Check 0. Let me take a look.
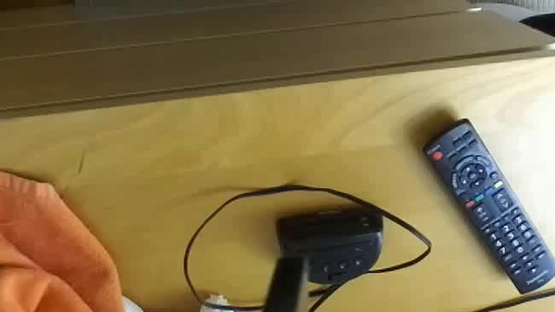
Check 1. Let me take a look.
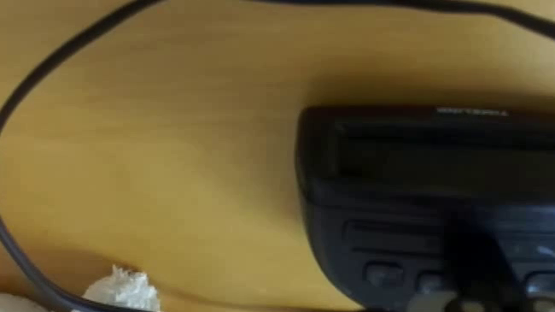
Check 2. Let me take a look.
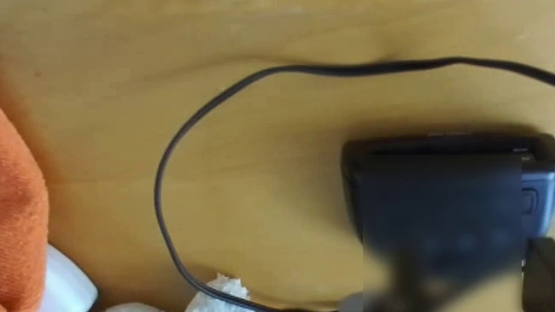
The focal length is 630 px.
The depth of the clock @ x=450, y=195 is 27 cm.
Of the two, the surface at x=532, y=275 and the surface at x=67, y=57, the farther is the surface at x=67, y=57.
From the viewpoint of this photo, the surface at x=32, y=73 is 32 cm away.
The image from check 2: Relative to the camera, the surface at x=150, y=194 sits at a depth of 33 cm.
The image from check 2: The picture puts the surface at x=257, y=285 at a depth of 33 cm.
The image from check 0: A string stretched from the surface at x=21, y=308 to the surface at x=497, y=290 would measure 46 cm.
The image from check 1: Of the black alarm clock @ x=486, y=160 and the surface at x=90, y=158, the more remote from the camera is the surface at x=90, y=158.
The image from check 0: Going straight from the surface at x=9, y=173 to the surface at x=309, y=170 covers 25 cm.
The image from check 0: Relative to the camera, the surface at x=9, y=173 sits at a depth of 56 cm.
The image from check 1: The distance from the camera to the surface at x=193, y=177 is 22 cm.
